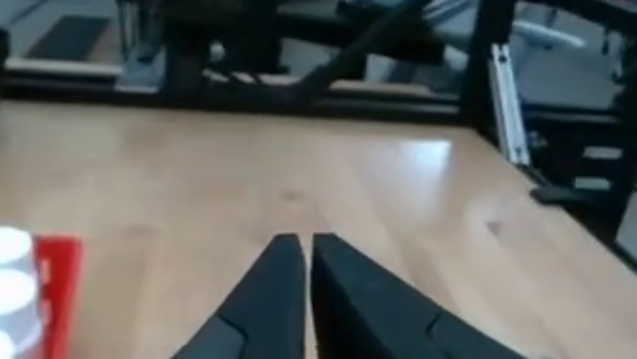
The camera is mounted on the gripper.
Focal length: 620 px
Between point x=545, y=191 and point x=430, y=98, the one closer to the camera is point x=545, y=191.
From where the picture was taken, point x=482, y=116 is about 79.3 centimeters away.
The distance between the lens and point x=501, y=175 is 66.6 centimeters.
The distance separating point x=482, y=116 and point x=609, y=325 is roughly 40.0 centimeters.
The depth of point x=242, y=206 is 53.0 centimeters.
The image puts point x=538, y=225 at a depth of 56.7 centimeters.
